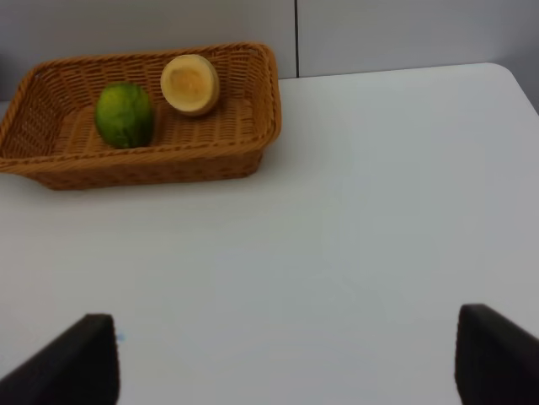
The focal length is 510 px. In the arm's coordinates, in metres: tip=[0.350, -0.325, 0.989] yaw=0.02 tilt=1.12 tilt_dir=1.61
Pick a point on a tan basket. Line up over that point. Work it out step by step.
Tan basket: pixel (253, 153)
Going straight down, the gripper lands: below the picture
Offset right in the picture ≈ -0.029 m
Offset up in the picture ≈ 0.312 m
Picture right, in the arm's axes = (cos(yaw), sin(yaw)) = (cos(0.02), sin(0.02)) = (1.000, 0.020)
Picture up, in the arm's axes = (-sin(yaw), cos(yaw)) = (-0.020, 1.000)
Move = offset right × picture right + offset up × picture up = -0.029 × (1.000, 0.020) + 0.312 × (-0.020, 1.000) = (-0.035, 0.311) m
Target = tip + move = (0.350, -0.325) + (-0.035, 0.311) = (0.315, -0.014) m
Length of the move = √((-0.035)² + 0.311²) = 0.313 m
Lined up before moving (within 0.02 m)? 0.313 ≥ 0.02, so no
